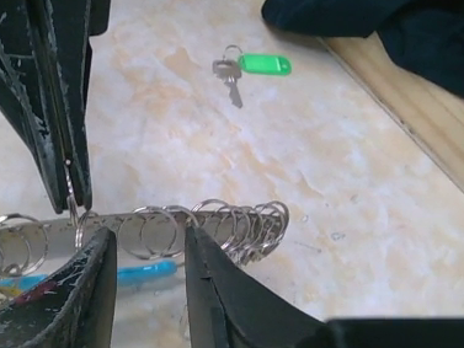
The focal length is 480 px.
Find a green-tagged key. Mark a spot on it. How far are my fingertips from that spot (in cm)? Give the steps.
Where the fingertips would meet: pixel (153, 238), depth ≈ 14.9 cm
Green-tagged key: pixel (271, 64), depth ≈ 42.3 cm
Ahead = object depth − fingertip depth = 42.3 − 14.9 = 27.4 cm
Right of the fingertips ≈ 9.6 cm
Down from the fingertips ≈ -11.5 cm
Distance = √(ahead² + right² + down²) = √(27.4² + 9.6² + (-11.5)²) = 31.2 cm
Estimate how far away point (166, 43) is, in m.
0.422
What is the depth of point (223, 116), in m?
0.382
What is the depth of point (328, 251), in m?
0.325
